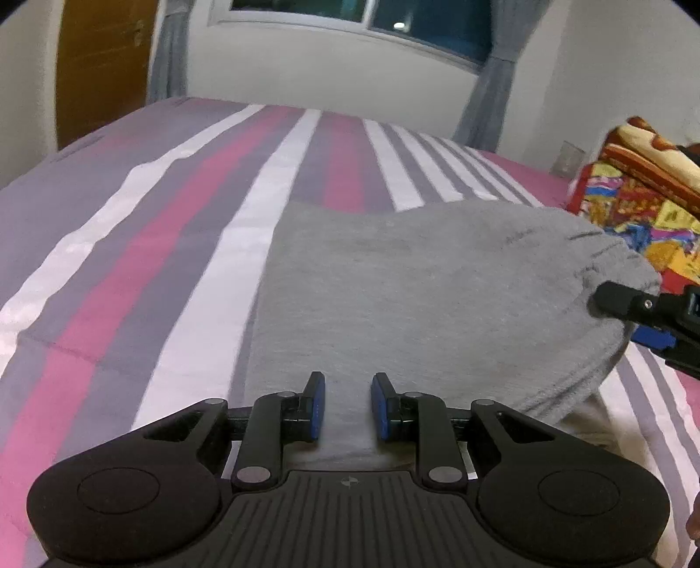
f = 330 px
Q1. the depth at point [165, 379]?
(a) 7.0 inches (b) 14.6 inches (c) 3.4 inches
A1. (a) 7.0 inches

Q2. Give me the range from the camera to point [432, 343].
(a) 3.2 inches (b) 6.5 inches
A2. (b) 6.5 inches

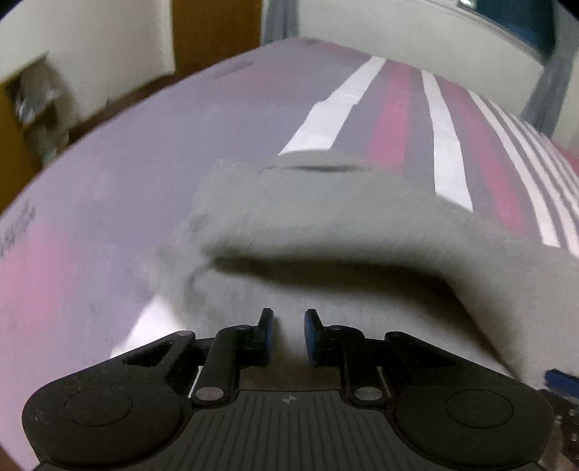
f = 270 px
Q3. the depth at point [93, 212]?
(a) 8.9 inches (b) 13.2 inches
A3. (a) 8.9 inches

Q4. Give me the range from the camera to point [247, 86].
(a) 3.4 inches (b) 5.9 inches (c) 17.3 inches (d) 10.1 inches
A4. (c) 17.3 inches

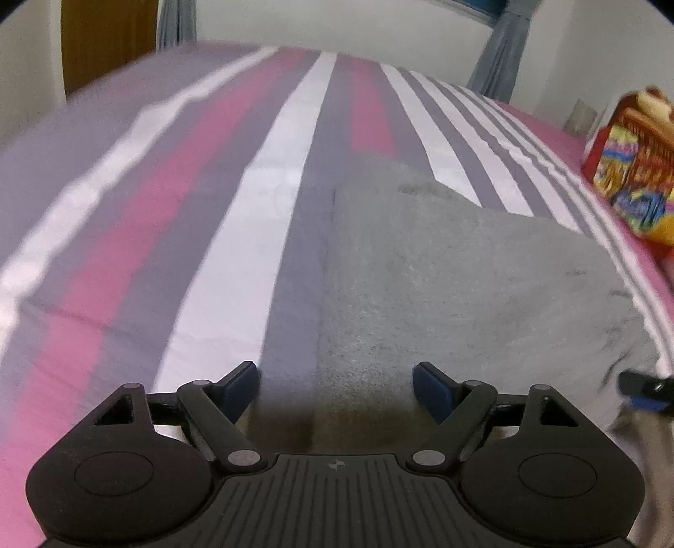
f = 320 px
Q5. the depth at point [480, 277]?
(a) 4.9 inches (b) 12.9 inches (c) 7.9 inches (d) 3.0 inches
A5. (c) 7.9 inches

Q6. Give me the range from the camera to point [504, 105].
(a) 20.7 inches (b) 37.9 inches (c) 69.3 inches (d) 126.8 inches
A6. (b) 37.9 inches

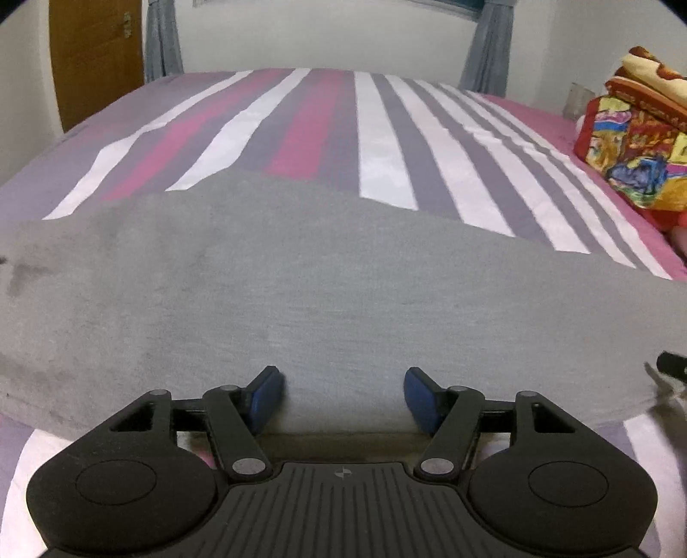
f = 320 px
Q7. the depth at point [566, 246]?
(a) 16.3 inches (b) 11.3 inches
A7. (b) 11.3 inches

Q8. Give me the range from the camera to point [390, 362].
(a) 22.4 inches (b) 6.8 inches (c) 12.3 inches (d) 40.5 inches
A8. (b) 6.8 inches

